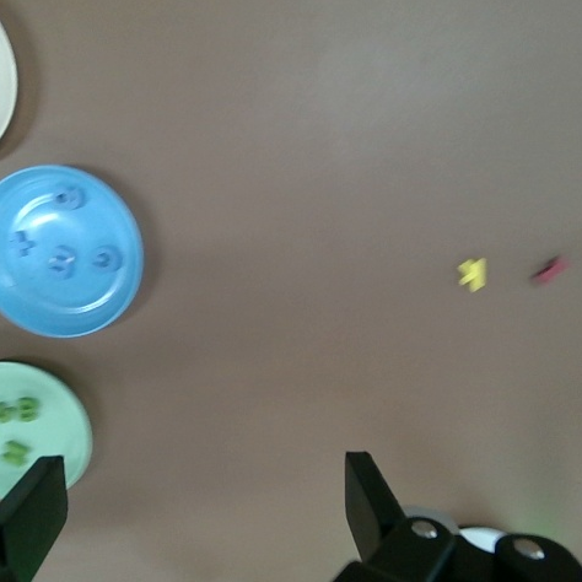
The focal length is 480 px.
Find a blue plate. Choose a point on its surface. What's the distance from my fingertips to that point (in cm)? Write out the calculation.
Where the fingertips would meet: pixel (205, 462), depth ~ 16.4 cm
Blue plate: pixel (55, 241), depth ~ 55.6 cm
Forward = object depth - fingertip depth = 55.6 - 16.4 = 39.2 cm
Right of the fingertips ~ -20.2 cm
Down from the fingertips ~ -11.6 cm
Total distance = sqrt(forward**2 + right**2 + down**2) = sqrt(39.2**2 + (-20.2)**2 + (-11.6)**2) = 45.6 cm
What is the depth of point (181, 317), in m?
0.578
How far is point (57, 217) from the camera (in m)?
0.549
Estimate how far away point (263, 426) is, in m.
0.611
